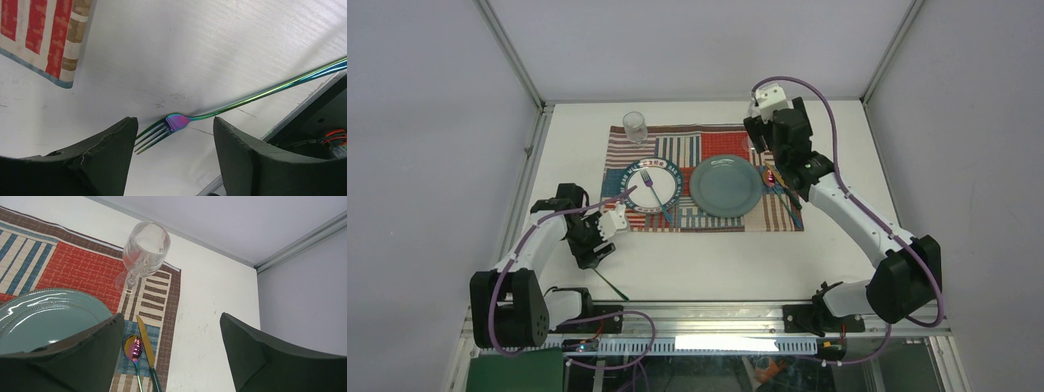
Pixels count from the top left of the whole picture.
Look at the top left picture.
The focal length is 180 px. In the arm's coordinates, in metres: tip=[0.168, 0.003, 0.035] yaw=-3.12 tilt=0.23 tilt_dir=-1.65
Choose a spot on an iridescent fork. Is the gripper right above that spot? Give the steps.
Iridescent fork: at (176, 122)
Going straight down, the gripper lands at: (173, 105)
Gap right in the picture ≈ 0.003 m
Gap up in the picture ≈ -0.018 m
Picture right, in the arm's axes = (cos(yaw), sin(yaw)) = (cos(-3.12), sin(-3.12)) = (-1.000, -0.022)
Picture up, in the arm's axes = (-sin(yaw), cos(yaw)) = (0.022, -1.000)
Move = gap right * picture right + gap up * picture up = 0.003 * (-1.000, -0.022) + (-0.018) * (0.022, -1.000) = (-0.003, 0.018) m
Goal = tip + move = (0.168, 0.003) + (-0.003, 0.018) = (0.165, 0.021) m
Distance to move = sqrt((-0.003)^2 + 0.018^2) = 0.018 m
Lined up (within 0.02 m)? 0.018 < 0.02, so yes
